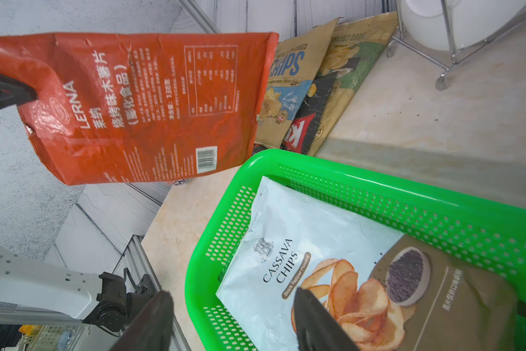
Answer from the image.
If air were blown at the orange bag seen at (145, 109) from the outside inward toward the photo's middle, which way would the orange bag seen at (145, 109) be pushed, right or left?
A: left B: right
B
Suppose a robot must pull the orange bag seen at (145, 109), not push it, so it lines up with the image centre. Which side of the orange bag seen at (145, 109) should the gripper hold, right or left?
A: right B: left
A
